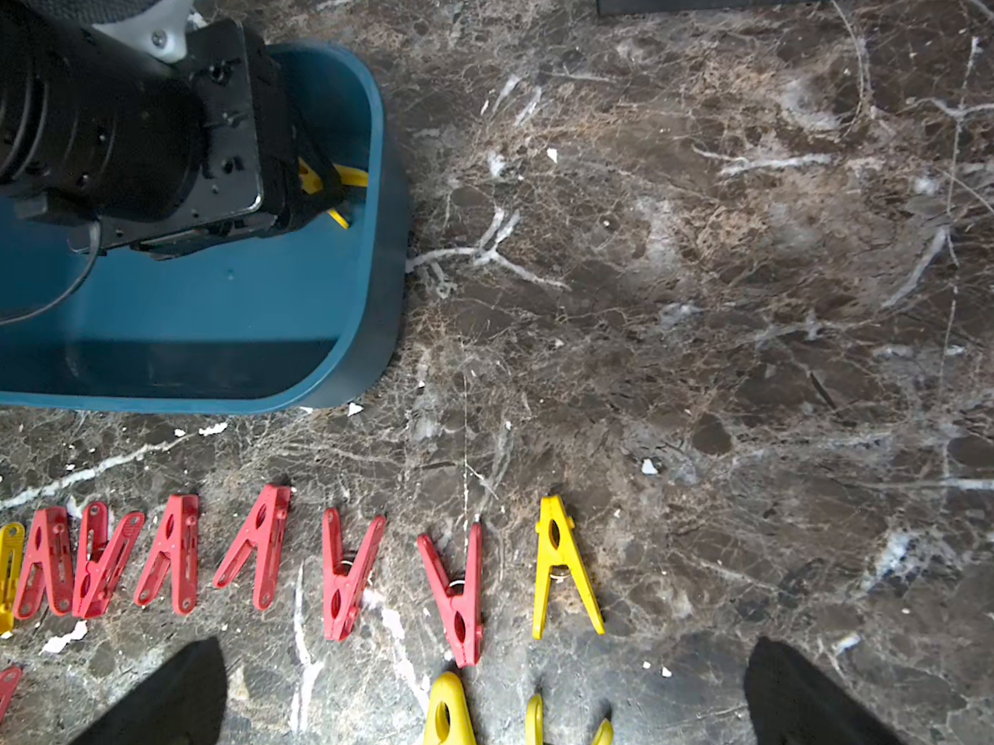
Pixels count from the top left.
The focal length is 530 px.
### With a horizontal ruler's zero at the left edge of the photo, which has the larger reading, the red clothespin at (258, 536) or the yellow clothespin at (554, 530)?
the yellow clothespin

### When shrinking the frame from the left edge only, which survives the crop longest, the yellow clothespin at (554, 530) or the red clothespin at (258, 536)?
the yellow clothespin

